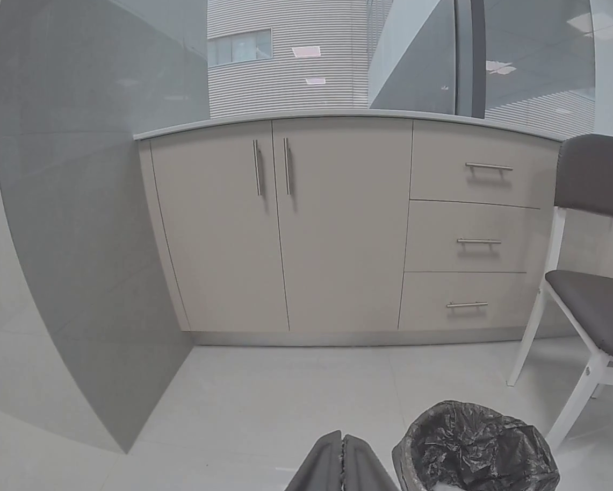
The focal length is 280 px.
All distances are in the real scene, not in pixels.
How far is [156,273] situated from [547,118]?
71.61 inches

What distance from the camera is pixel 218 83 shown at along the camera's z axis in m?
1.224

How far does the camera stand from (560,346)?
0.829m

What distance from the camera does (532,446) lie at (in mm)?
290

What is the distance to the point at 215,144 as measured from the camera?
76.1cm

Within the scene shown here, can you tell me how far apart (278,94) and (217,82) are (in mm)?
302

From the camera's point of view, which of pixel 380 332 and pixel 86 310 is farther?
pixel 380 332

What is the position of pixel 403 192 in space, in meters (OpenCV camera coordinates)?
(0.267, -0.153, 0.751)

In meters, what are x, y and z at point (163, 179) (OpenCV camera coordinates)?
(-0.431, -0.206, 0.802)

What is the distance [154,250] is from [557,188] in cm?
115.8

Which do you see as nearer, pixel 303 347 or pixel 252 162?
pixel 252 162

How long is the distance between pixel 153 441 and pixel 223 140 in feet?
2.828

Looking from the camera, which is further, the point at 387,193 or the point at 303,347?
the point at 303,347

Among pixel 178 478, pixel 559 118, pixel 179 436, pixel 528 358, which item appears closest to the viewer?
pixel 178 478

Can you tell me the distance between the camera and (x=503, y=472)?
304 mm

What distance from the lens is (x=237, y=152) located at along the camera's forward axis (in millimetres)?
763

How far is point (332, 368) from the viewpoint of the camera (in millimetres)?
888

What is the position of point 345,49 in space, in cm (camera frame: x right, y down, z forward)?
(14.7, -87.2, 111.2)

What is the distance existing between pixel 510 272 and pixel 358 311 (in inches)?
21.09

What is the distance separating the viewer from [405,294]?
84.4cm

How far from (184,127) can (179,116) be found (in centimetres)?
33.6

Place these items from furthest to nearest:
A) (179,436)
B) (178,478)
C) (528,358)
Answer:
(528,358) → (179,436) → (178,478)

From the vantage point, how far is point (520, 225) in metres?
0.728
